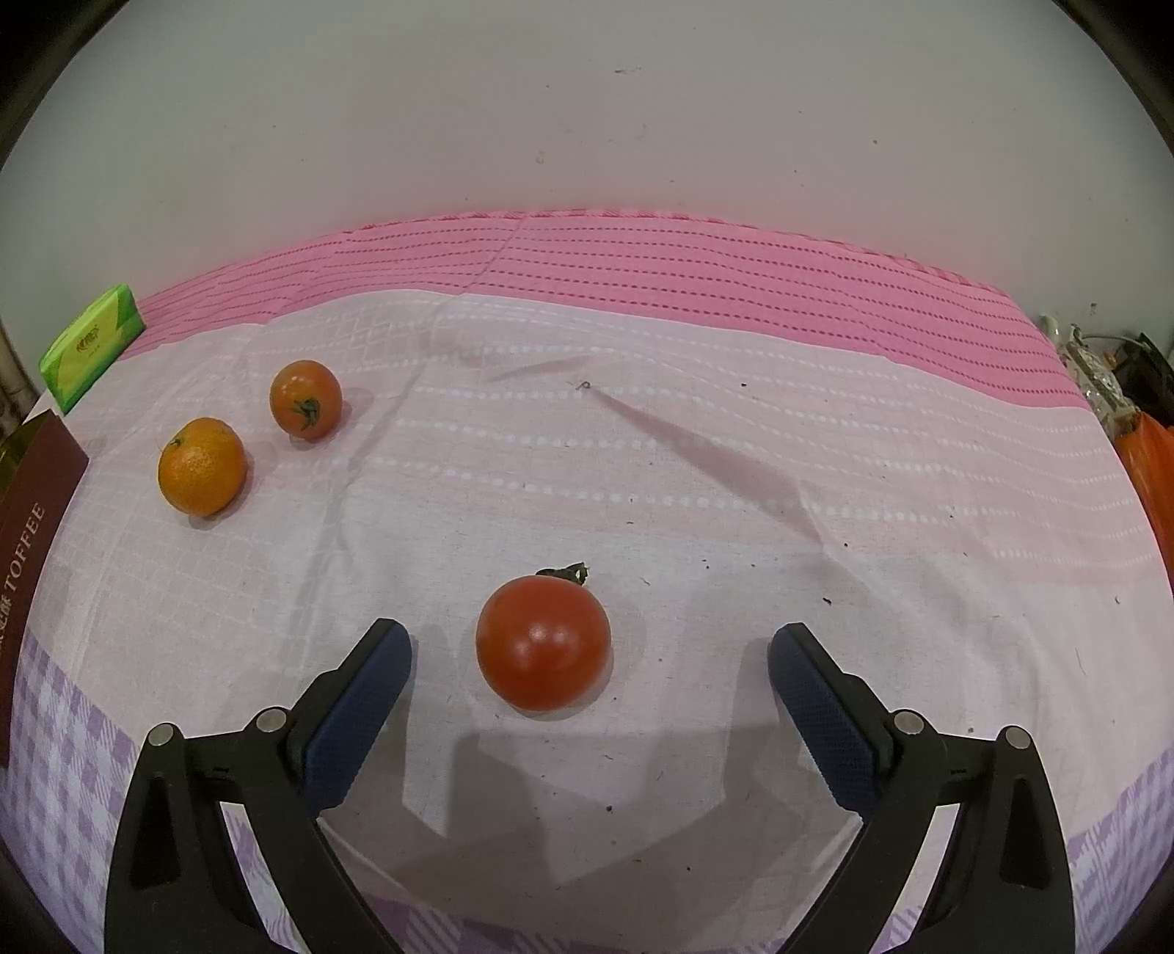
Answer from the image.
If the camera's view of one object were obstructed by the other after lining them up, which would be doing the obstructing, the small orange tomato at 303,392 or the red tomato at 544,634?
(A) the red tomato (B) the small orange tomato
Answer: (A)
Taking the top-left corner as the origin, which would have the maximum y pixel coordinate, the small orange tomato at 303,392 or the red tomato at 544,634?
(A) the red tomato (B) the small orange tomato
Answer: (A)
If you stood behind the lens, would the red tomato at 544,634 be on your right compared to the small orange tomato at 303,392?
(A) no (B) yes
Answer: (B)
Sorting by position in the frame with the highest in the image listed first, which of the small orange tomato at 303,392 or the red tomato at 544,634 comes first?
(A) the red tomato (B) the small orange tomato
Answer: (B)
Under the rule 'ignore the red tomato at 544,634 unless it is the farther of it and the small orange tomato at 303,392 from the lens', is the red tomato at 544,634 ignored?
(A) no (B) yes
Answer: (B)
